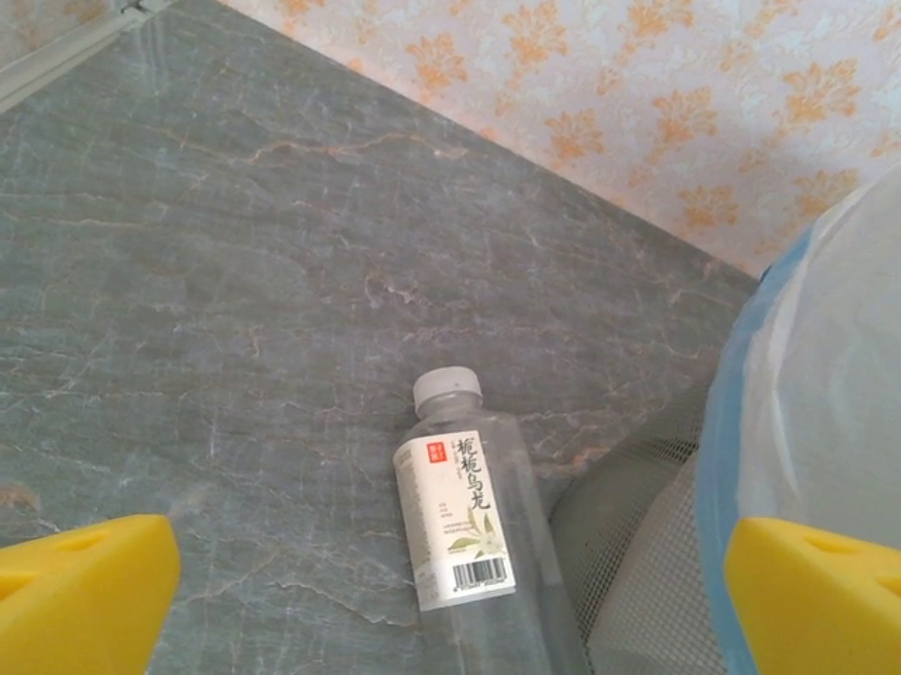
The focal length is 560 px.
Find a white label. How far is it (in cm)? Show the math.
Position in the image: (452, 519)
Edges: (435, 436), (468, 601)
Span in pixels = sqrt((468 - 435)^2 + (601 - 436)^2) = 168 px
Real span ≈ 8.0 cm
Depth = focal length * real span / span in pixels = 560 * 8.0 / 168 = 26.7 cm
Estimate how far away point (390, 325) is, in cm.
37.9
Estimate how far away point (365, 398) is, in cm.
34.4
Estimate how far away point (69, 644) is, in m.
0.070
